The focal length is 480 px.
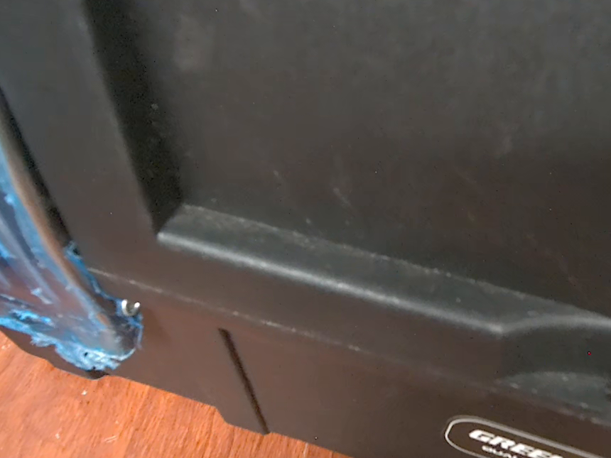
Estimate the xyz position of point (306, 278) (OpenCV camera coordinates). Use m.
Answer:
(0.001, 0.008, 0.083)

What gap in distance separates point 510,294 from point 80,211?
7.6cm

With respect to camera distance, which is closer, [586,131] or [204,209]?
[586,131]

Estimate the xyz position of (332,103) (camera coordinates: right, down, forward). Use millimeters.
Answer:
(4, -16, 69)

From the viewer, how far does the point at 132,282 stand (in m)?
0.10

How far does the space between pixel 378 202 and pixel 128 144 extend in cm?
3.8

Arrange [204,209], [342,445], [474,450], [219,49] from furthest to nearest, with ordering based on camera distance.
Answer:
1. [342,445]
2. [474,450]
3. [204,209]
4. [219,49]

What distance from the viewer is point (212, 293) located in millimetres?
96

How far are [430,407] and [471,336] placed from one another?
0.04 metres

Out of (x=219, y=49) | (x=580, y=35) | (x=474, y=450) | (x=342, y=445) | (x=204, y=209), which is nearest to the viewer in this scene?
(x=580, y=35)

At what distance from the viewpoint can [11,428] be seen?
18.4 cm

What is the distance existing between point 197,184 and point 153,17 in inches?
0.99

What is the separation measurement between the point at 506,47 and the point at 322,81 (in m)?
0.02

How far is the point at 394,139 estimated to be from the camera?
67mm

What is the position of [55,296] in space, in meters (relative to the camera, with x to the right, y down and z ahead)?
(-0.051, 0.014, 0.116)

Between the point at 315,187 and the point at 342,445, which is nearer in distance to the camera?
the point at 315,187

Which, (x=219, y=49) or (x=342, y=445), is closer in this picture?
(x=219, y=49)

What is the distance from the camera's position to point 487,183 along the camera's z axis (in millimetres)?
64

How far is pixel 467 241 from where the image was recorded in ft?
0.23

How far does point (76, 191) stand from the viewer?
9.4 centimetres

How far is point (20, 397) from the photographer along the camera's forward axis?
19.1 centimetres

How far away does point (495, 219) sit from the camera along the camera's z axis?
0.220ft

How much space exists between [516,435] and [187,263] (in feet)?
0.26
